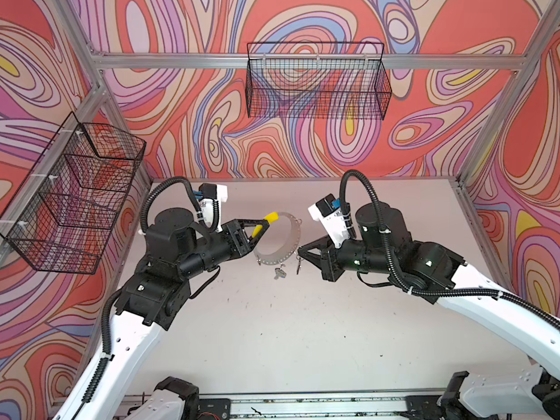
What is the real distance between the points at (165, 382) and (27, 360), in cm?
30.4
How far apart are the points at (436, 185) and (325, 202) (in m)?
0.82
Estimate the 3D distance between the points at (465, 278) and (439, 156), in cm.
85.2
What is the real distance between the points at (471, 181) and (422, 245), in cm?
86.9
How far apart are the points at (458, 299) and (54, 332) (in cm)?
87.3
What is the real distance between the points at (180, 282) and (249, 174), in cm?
80.0
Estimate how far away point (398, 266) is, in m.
0.52
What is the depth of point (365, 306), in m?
0.92
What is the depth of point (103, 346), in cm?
43.5
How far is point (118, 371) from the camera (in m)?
0.42
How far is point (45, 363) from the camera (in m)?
0.74
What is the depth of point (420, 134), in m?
1.16
